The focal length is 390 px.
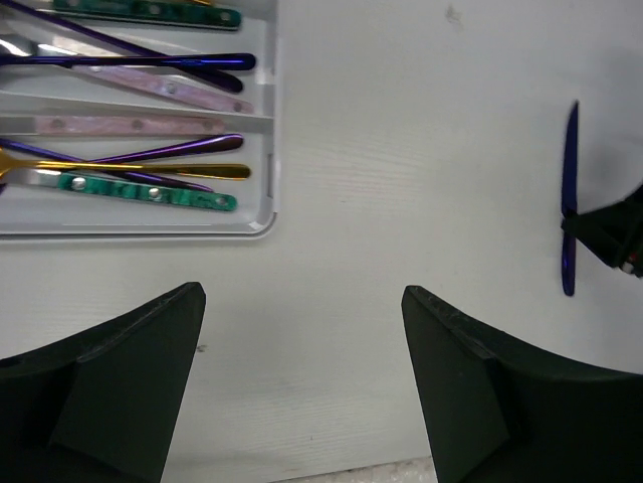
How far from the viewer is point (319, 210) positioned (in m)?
0.329

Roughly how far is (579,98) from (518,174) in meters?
0.106

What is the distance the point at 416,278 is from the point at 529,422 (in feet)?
1.043

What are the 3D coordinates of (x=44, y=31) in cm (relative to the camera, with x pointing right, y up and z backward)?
(-16.7, 13.2, -23.8)

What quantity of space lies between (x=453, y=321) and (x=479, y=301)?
33.3cm

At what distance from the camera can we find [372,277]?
1.172 ft

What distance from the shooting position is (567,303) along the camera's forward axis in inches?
17.80

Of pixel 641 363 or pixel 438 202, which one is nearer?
pixel 438 202

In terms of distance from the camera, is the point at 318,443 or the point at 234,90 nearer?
the point at 234,90

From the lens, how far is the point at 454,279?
15.33 inches

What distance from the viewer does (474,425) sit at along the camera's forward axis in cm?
8.4

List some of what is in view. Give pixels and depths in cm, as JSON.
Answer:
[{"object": "knife", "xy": [569, 201], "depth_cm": 41.8}, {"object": "white cutlery tray", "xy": [271, 152], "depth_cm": 29.7}]

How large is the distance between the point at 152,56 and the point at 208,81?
3.8 centimetres

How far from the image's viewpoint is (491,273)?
404 mm

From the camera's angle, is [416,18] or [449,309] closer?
[449,309]

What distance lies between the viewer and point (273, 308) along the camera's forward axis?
0.331 meters

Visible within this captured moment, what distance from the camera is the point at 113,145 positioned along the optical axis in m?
0.264

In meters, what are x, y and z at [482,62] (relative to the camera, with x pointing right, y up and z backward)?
(0.151, 0.169, -0.354)
